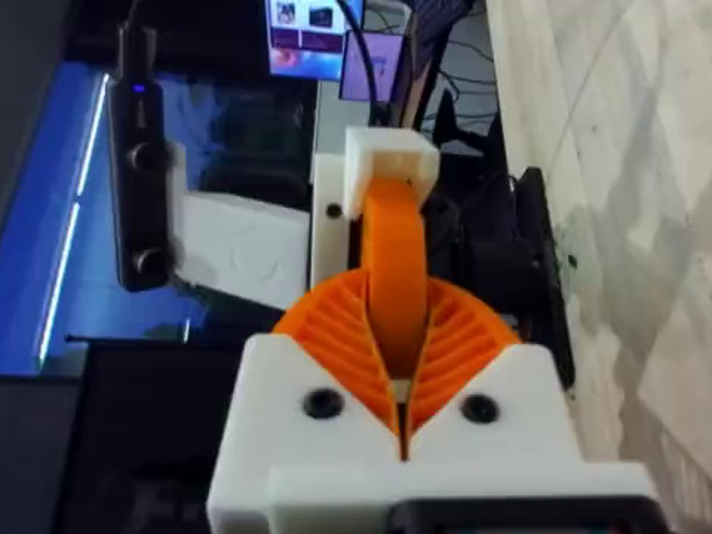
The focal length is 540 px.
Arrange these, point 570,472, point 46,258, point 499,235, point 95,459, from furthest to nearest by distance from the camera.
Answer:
point 46,258, point 95,459, point 499,235, point 570,472

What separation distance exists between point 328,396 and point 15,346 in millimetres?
2748

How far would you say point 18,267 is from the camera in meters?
2.56

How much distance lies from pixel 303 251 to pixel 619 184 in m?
0.21

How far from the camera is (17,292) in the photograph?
99.24 inches

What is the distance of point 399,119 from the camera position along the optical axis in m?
2.04

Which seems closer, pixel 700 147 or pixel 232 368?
pixel 700 147

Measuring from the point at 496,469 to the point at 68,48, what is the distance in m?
3.41

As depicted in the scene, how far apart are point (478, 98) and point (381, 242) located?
256.9 centimetres

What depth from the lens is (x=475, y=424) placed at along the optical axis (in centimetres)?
13.2

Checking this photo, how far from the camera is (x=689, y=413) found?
0.888ft

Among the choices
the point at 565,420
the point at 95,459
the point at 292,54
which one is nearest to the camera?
the point at 565,420

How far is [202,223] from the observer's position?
1.065 feet

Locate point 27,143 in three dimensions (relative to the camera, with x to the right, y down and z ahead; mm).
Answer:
(-1573, -598, 2715)

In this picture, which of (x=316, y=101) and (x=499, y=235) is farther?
(x=316, y=101)

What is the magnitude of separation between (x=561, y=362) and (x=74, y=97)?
3.06m

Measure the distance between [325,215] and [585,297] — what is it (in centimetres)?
22.0

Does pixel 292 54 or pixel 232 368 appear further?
pixel 292 54

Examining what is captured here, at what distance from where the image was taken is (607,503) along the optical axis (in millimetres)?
103

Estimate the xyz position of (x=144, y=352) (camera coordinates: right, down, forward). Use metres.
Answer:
(-0.556, 0.225, 1.482)

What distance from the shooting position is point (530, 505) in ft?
0.34

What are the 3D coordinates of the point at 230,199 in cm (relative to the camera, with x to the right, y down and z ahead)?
(-7.5, -4.1, 33.3)

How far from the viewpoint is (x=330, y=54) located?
2182mm
